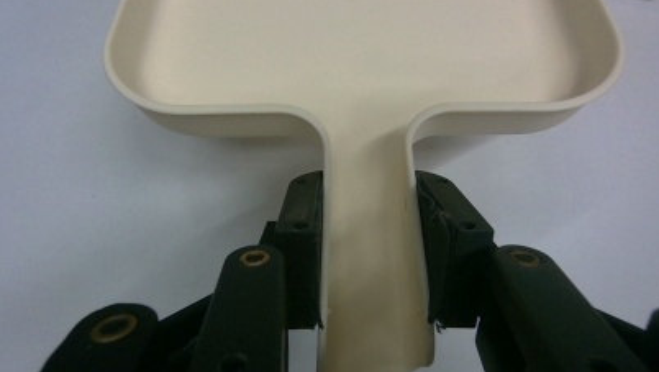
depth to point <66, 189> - 172 mm
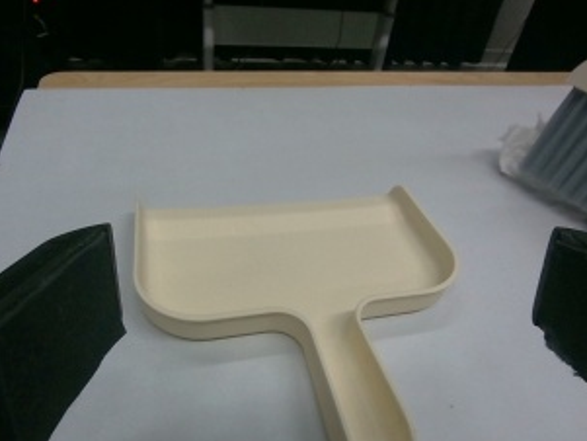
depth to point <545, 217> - 311 mm
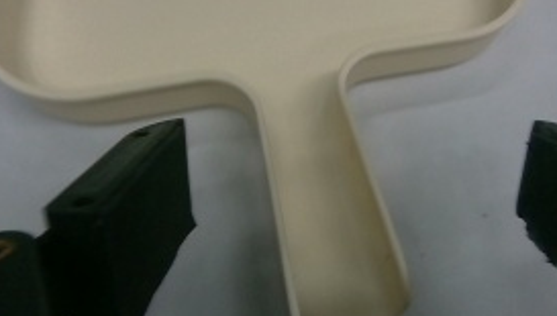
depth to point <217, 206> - 129 mm
